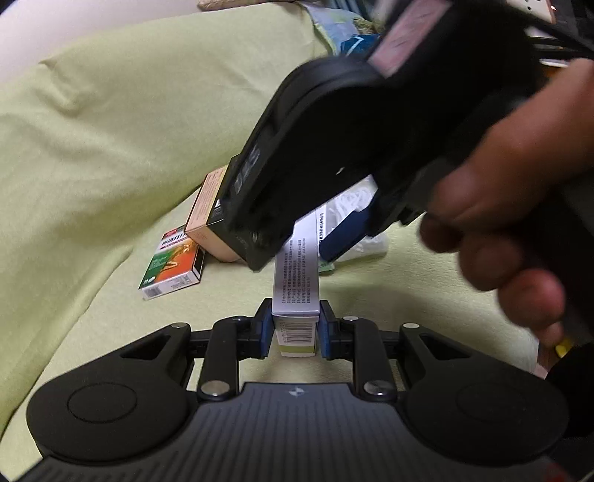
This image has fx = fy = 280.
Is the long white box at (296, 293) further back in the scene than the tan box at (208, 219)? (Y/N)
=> N
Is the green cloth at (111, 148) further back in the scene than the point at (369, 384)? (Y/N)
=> Y
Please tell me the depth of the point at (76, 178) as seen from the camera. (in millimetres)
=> ~344 mm
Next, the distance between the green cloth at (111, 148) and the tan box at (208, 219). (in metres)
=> ~0.300 m
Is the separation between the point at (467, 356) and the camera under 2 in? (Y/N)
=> N
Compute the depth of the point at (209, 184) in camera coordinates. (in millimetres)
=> ~327 mm
